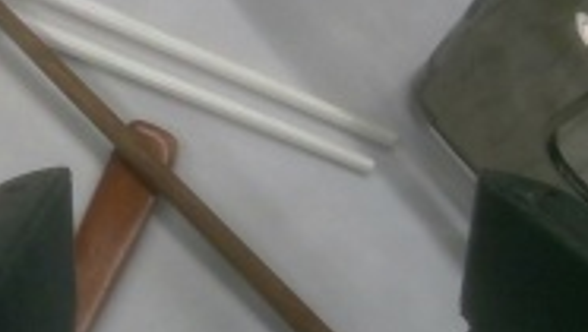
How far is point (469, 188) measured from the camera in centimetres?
19.8

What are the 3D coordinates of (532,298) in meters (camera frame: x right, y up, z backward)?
(0.028, -0.016, -0.087)

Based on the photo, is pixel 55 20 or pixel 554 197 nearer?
pixel 554 197

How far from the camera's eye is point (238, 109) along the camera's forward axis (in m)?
0.188

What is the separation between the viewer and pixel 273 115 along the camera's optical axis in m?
0.193

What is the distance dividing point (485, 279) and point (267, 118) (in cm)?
10.2

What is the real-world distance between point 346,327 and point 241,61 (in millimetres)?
78

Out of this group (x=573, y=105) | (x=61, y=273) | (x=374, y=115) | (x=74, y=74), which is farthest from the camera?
(x=374, y=115)

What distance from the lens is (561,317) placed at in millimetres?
82

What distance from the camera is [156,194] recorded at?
17.2 centimetres

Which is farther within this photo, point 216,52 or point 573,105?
point 216,52

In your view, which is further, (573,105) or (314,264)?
(314,264)

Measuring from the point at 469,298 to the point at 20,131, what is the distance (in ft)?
0.412

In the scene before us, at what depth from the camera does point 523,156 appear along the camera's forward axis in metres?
0.177

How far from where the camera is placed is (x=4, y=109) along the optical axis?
0.176 meters

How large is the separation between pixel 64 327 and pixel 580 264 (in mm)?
63

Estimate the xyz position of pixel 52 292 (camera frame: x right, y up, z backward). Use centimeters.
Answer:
(-3.0, -1.6, -8.3)

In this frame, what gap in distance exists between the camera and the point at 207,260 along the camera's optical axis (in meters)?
0.175

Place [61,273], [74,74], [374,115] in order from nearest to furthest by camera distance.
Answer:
[61,273]
[74,74]
[374,115]

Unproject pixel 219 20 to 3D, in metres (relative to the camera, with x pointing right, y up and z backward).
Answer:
(-0.022, 0.042, -0.199)

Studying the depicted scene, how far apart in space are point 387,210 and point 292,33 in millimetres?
58

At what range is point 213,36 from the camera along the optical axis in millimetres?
197

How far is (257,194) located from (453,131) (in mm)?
56
